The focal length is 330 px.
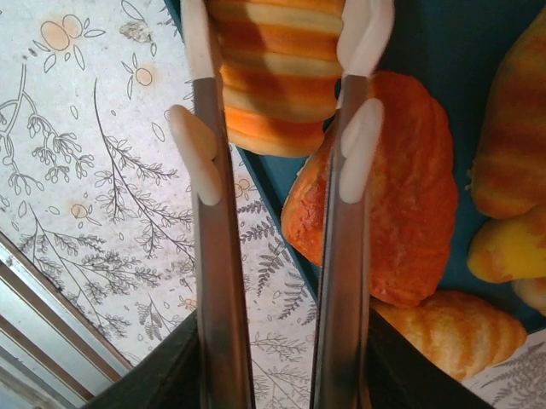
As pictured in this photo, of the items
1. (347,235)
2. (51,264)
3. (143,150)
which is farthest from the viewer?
(51,264)

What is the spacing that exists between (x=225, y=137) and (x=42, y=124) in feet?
0.455

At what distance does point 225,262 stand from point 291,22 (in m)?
0.091

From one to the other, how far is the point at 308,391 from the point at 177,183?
21.8cm

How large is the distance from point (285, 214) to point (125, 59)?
11.3 cm

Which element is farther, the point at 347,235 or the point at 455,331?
the point at 455,331

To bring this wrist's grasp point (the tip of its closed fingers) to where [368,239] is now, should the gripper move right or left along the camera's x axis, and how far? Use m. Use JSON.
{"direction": "right", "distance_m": 0.020}

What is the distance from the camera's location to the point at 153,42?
0.161 metres

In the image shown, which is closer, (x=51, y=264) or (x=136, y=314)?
(x=51, y=264)

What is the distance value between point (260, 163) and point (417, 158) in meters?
0.082

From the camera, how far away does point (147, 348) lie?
248 mm

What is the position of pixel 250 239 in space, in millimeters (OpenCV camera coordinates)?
(-15, 20, 215)

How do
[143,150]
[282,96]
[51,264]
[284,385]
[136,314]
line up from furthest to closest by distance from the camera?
1. [284,385]
2. [136,314]
3. [51,264]
4. [143,150]
5. [282,96]

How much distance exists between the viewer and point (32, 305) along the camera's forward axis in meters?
0.217

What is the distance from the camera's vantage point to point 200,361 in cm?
7.4

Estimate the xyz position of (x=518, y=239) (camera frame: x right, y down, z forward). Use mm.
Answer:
(146, 19, 197)

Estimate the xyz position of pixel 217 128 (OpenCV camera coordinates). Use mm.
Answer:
(-15, -21, 89)

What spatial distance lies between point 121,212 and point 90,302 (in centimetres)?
7.5

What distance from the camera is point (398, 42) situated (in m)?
0.168

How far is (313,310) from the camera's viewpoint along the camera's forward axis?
9.79 inches

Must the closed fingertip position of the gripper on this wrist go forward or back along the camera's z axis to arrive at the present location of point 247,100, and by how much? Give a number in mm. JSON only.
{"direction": "forward", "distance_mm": 40}

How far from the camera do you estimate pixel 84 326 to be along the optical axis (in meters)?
0.229

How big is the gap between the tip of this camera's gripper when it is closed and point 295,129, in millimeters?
82

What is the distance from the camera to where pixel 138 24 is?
15.7cm

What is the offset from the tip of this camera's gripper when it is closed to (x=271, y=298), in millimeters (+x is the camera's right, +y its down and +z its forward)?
(-4, 33, 143)

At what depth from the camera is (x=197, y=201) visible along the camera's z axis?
8.1 cm
